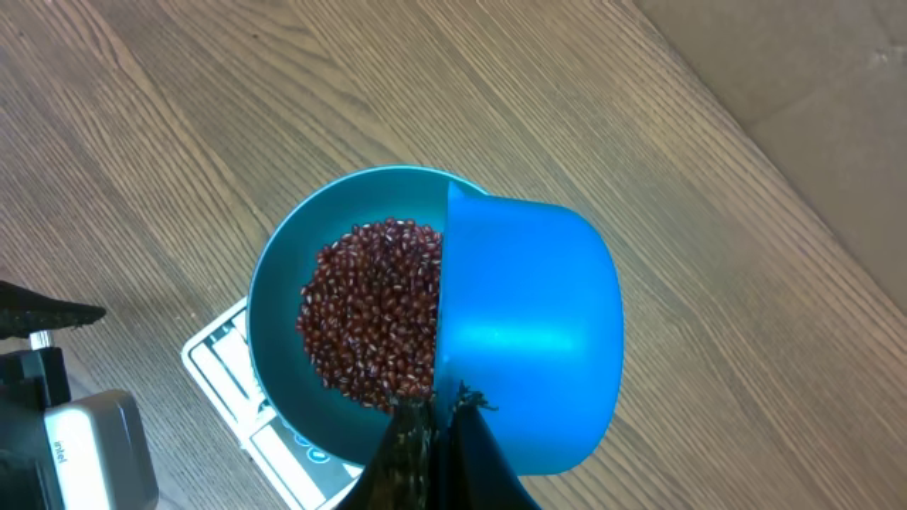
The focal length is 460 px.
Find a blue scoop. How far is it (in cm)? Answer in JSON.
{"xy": [530, 319], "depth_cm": 9.7}
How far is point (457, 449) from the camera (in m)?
0.072
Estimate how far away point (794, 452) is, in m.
0.371
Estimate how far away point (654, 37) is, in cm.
41.5
